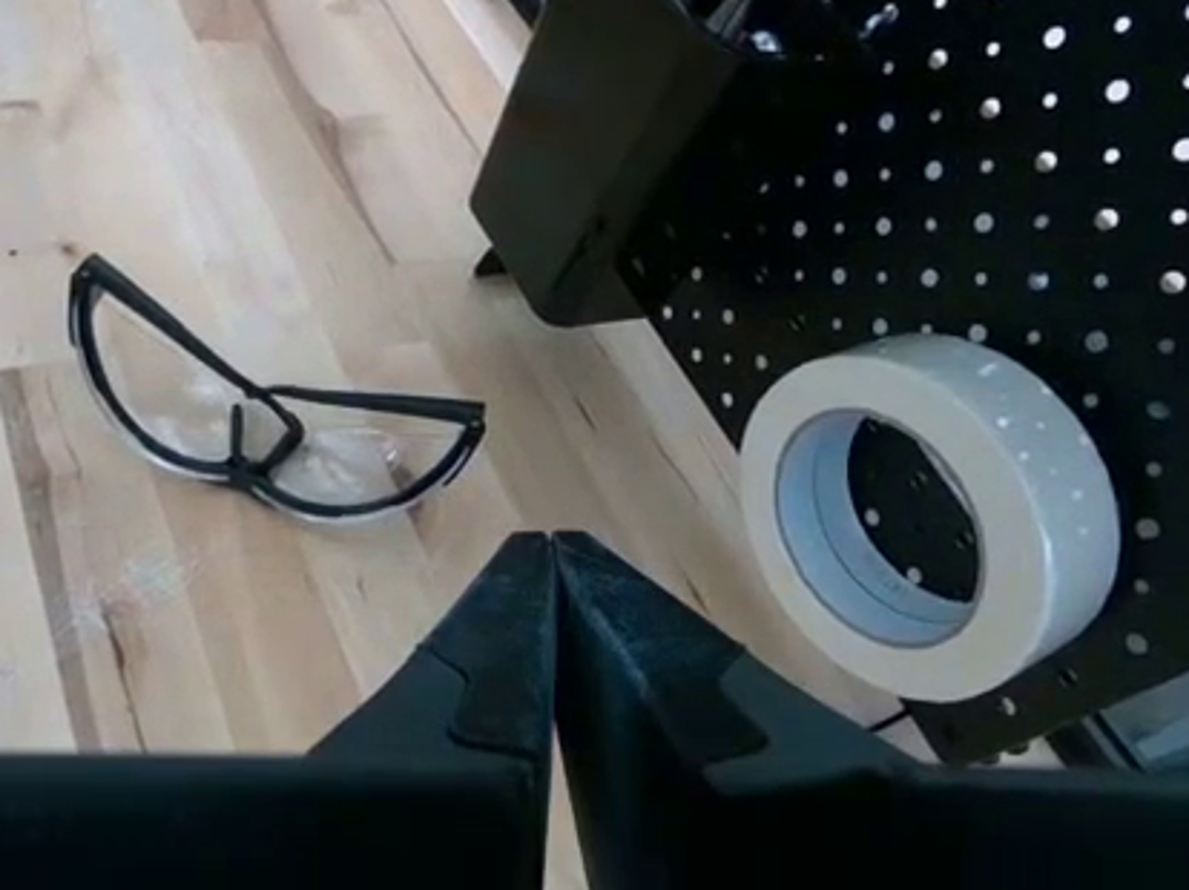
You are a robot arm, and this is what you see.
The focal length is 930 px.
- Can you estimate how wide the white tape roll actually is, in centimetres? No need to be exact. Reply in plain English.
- roughly 11 cm
